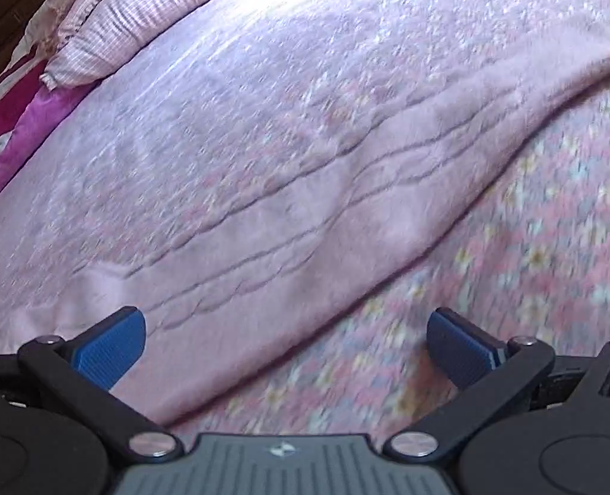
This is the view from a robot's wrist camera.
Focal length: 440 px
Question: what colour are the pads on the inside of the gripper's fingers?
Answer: blue

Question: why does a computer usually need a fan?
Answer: it blows hot air away so the parts inside don't overheat.

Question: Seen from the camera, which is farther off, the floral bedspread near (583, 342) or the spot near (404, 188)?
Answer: spot near (404, 188)

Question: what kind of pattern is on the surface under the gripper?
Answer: small flowers

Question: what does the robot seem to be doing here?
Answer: handling or folding clothes

